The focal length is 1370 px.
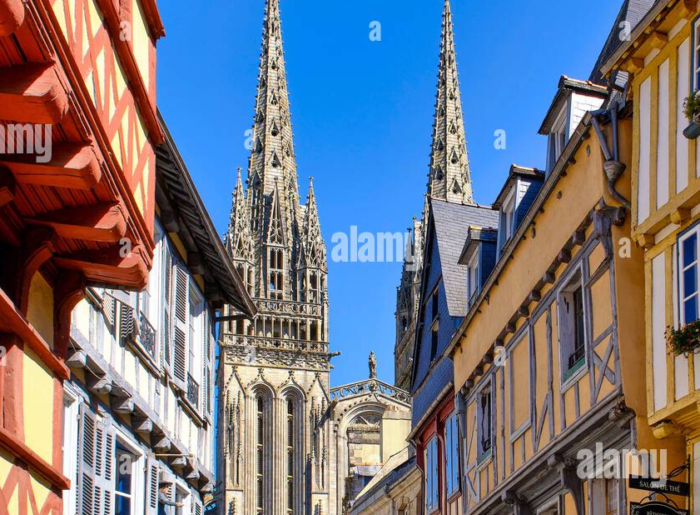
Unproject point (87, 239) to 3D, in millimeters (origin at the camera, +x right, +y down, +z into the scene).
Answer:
(-2220, -151, 11676)

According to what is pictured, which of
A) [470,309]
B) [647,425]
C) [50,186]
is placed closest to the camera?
[50,186]

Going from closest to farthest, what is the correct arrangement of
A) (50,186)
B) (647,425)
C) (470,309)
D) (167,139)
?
1. (50,186)
2. (647,425)
3. (167,139)
4. (470,309)

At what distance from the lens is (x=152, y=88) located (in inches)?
524

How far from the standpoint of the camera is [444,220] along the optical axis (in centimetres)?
2765

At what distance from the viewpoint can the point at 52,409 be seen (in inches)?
485

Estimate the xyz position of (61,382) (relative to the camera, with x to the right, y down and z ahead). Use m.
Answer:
(-2.67, 1.16, 12.71)

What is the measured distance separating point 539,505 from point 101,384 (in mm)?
6443

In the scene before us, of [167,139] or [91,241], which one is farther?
[167,139]

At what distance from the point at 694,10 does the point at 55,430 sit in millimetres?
7406

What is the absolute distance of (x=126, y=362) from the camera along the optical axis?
54.7ft

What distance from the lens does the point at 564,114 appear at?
18666mm

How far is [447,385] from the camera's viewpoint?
961 inches

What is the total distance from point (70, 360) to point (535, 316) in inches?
268

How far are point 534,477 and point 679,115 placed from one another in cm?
598

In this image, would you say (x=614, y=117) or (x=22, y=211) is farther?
(x=614, y=117)

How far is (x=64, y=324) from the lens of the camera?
12808 mm

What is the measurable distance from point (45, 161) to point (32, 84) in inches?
49.2

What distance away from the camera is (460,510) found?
2293 cm

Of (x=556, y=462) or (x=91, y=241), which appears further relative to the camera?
(x=556, y=462)

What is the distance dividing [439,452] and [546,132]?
26.4 ft

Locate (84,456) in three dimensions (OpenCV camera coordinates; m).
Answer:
(-2.93, 2.19, 15.17)

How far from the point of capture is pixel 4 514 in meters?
10.4
